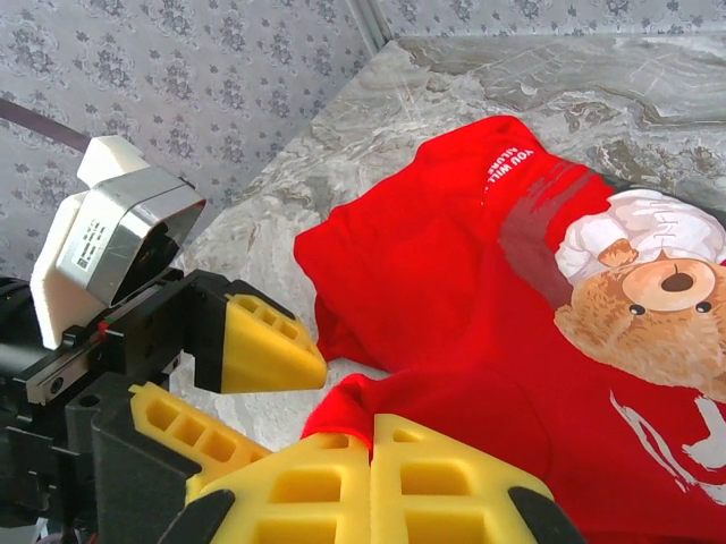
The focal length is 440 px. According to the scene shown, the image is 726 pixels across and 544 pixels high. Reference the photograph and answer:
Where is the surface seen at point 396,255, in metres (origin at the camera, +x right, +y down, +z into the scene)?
(0.032, -0.017, 0.447)

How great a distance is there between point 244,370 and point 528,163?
0.33 metres

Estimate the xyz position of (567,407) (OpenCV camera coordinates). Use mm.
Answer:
(130, 87, 283)

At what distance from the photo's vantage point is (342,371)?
0.41 meters

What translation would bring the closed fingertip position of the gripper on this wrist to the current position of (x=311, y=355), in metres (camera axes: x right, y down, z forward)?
(-0.028, 0.006, 0.130)

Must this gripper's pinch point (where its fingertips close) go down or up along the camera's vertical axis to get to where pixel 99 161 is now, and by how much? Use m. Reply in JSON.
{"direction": "up", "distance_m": 0.074}

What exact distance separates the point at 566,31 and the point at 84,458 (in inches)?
27.01

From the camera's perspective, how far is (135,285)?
17.4 cm

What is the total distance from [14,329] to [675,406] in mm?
342

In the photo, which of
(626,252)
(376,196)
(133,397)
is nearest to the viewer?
(133,397)

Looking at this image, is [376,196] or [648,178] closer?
[648,178]

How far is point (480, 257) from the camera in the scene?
38.9 cm

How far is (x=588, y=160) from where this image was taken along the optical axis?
43.5cm

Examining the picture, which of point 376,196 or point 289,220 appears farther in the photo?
point 289,220

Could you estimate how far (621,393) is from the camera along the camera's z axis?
0.28m

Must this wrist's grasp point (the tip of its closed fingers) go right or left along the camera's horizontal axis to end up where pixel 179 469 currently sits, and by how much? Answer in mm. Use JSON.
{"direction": "left", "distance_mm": 59}

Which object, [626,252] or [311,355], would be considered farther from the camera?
[626,252]

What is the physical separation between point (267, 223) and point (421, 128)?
0.25 metres

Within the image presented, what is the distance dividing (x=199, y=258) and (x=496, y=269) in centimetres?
44.3

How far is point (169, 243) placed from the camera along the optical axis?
177 millimetres

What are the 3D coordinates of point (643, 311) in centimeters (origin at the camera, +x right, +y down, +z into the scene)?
(19.0, 2.6, 29.9)

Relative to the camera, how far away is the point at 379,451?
75 millimetres

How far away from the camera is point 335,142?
664mm

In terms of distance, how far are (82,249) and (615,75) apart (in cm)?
54.6

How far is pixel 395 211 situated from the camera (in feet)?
1.62

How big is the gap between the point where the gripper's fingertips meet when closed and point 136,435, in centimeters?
8.9

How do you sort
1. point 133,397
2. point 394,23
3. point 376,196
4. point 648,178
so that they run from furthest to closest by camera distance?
point 394,23
point 376,196
point 648,178
point 133,397
